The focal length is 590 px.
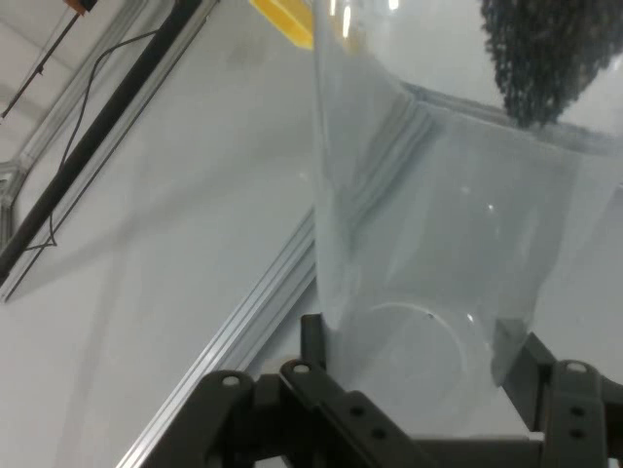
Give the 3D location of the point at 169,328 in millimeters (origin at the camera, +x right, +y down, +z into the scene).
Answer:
(-309, 206, 1285)

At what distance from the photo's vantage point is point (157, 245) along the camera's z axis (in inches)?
60.73

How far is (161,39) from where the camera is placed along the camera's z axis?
79.8 centimetres

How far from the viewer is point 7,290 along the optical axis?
209.4 cm

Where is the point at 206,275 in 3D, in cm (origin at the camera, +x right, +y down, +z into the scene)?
(-23.3, 9.3, 130.1)

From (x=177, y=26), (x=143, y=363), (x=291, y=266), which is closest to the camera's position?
(x=177, y=26)

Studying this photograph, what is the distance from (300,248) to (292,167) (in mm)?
263

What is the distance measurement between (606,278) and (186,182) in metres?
1.191

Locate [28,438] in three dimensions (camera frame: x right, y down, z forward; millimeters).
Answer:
(-688, 498, 1443)

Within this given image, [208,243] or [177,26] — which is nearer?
[177,26]

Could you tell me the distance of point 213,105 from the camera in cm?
179.5

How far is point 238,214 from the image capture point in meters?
1.348

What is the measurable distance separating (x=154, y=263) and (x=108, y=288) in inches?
7.63

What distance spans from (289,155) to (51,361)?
2.871 ft

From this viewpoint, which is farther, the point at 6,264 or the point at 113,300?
the point at 113,300

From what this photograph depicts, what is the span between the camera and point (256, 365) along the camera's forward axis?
3.686ft

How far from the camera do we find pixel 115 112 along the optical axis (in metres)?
0.763

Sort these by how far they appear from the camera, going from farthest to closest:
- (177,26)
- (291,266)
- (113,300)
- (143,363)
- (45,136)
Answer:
(45,136)
(113,300)
(143,363)
(291,266)
(177,26)

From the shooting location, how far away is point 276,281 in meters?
1.095

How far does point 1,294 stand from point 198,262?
3.649 ft

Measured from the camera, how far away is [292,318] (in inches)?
44.04

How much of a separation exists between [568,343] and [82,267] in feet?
4.974

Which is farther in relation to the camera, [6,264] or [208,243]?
[208,243]
